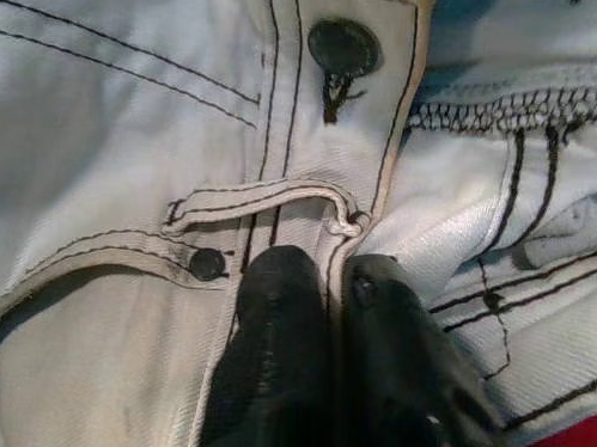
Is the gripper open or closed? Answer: The gripper looks almost closed, with its two dark fingers on either side of a fold of fabric.
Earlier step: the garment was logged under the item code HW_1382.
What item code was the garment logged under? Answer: HW_1382
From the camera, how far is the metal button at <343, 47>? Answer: 9.7 centimetres.
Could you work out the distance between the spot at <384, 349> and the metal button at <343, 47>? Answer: 6.1 centimetres.
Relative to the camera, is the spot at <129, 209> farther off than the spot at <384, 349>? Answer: Yes.
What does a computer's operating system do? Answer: It manages the computer's hardware and lets other programs run on it.
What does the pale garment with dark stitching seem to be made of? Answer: It seems to be made of denim.
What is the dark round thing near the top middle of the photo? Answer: It is a button on a piece of clothing.
